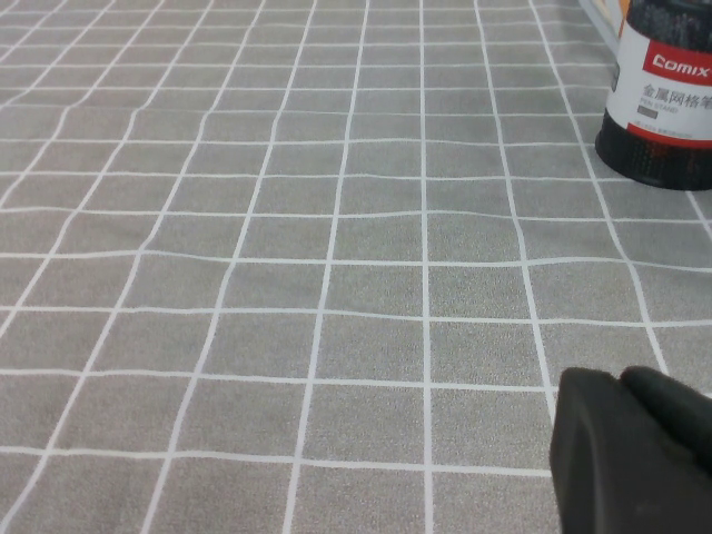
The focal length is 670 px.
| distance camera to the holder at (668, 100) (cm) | 32.8 |
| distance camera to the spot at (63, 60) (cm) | 55.9 |
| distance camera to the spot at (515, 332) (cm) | 28.2 |
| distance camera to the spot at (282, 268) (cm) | 33.1 |
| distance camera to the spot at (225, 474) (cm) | 24.6 |
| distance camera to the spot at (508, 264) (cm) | 31.7 |
